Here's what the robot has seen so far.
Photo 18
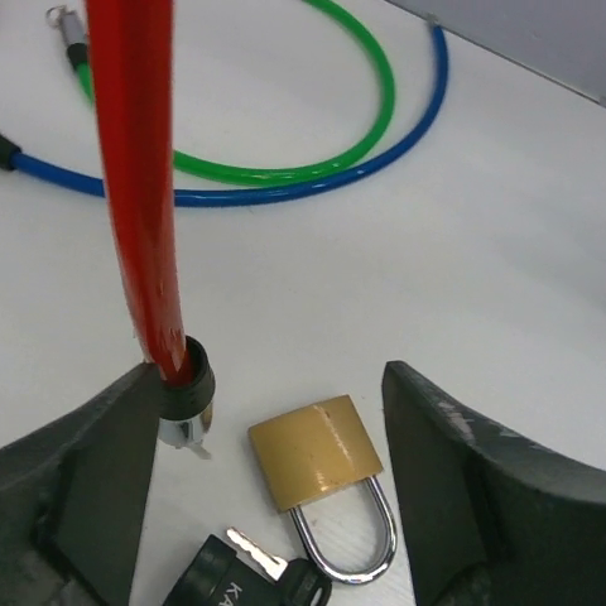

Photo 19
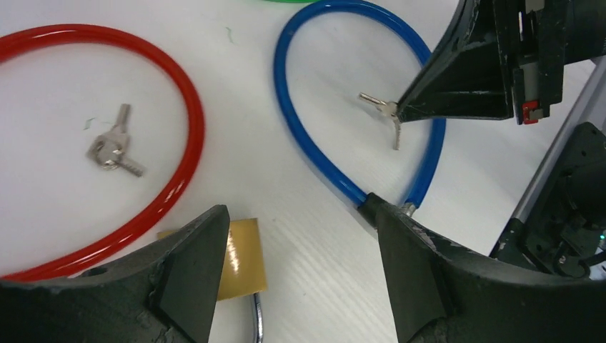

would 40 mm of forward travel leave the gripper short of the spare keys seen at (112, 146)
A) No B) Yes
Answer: B) Yes
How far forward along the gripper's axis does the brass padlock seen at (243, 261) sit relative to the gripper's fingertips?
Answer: 5 mm.
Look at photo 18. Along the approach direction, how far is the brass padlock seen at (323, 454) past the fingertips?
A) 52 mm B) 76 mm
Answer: A) 52 mm
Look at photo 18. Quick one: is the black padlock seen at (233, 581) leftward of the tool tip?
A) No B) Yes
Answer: B) Yes
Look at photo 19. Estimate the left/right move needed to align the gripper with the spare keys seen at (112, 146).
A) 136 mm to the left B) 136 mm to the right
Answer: A) 136 mm to the left
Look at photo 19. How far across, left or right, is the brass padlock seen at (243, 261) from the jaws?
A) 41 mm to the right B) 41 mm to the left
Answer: B) 41 mm to the left
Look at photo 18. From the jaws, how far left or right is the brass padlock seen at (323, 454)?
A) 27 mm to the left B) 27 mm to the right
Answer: B) 27 mm to the right
